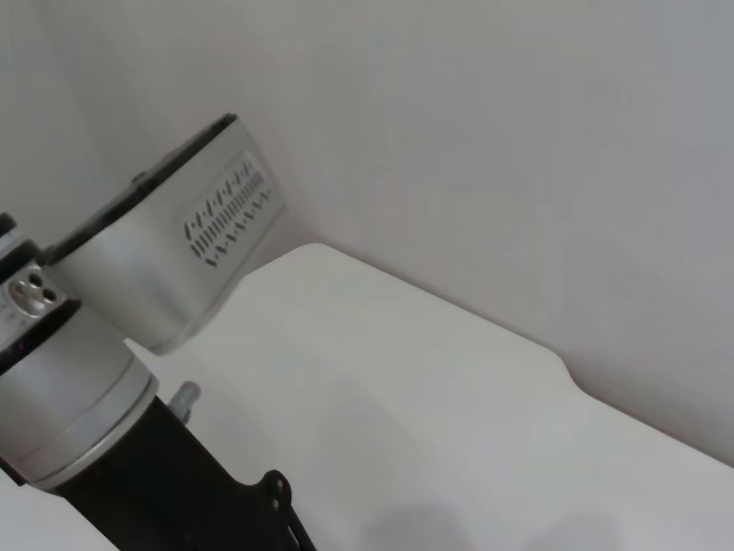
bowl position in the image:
bowl not visible
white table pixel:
column 459, row 436
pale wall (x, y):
column 516, row 150
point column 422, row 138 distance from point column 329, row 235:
231 millimetres
